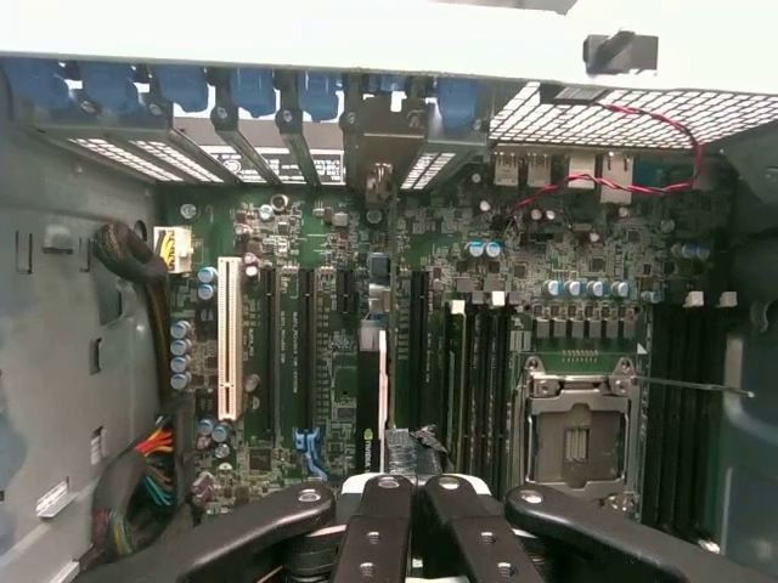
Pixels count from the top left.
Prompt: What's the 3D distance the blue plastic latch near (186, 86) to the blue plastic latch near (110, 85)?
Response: Measured point to point, the blue plastic latch near (186, 86) and the blue plastic latch near (110, 85) are 0.021 metres apart.

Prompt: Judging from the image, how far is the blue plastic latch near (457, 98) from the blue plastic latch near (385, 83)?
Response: Measured point to point, the blue plastic latch near (457, 98) and the blue plastic latch near (385, 83) are 0.023 metres apart.

